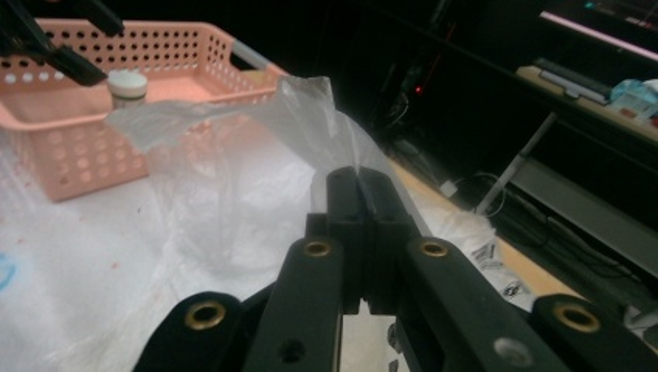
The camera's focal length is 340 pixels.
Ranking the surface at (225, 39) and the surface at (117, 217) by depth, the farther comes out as the surface at (225, 39).
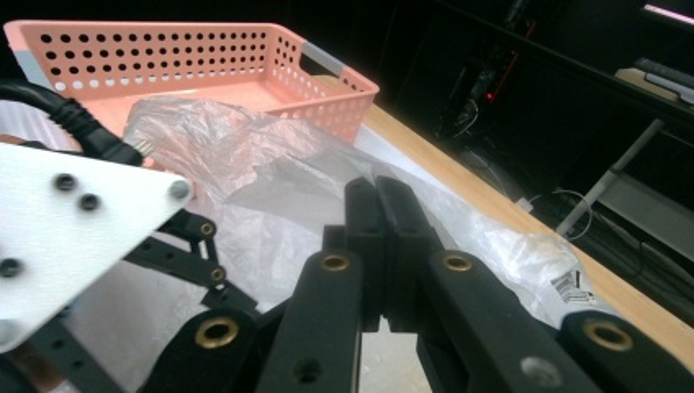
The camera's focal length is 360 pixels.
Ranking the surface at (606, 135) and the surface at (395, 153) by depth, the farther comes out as the surface at (606, 135).
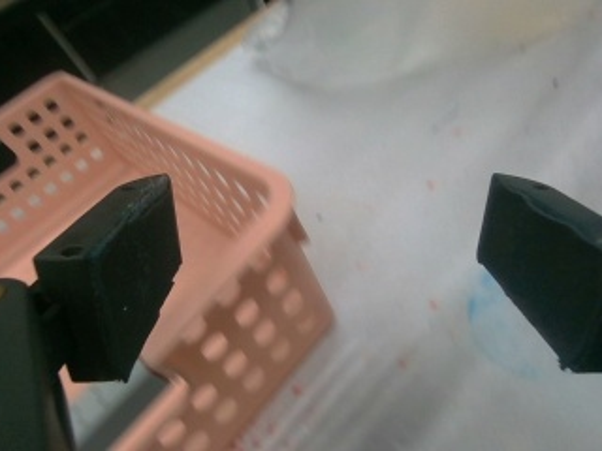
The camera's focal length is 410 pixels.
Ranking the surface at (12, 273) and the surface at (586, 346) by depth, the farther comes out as the surface at (12, 273).
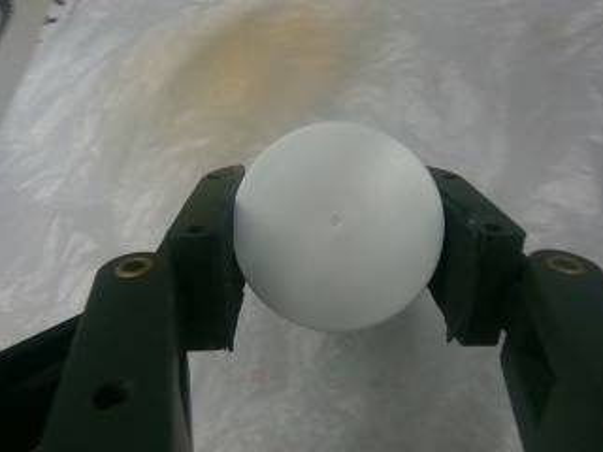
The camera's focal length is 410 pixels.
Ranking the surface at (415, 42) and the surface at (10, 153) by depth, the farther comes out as the surface at (10, 153).
